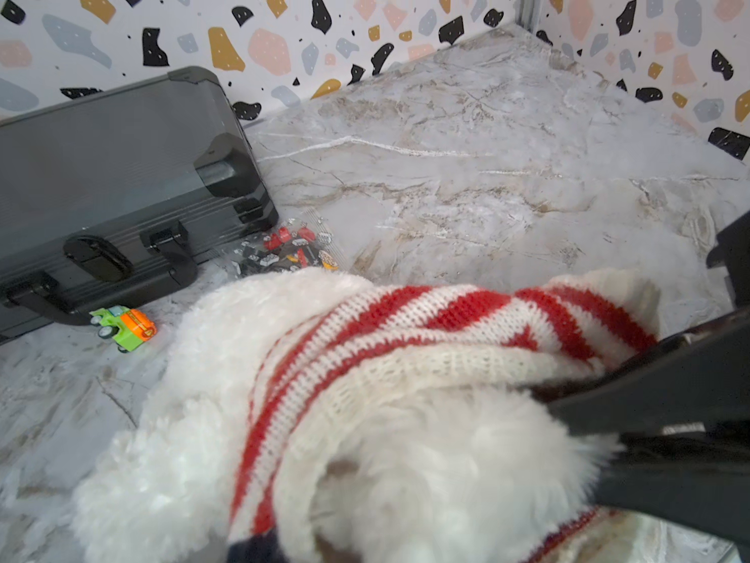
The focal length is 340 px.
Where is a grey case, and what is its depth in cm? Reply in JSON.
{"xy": [100, 190], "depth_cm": 31.6}
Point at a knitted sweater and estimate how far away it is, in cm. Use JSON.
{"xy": [404, 340], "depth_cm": 8.2}
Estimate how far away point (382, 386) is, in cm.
7.3
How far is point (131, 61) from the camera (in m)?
0.44
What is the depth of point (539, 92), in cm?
54.2
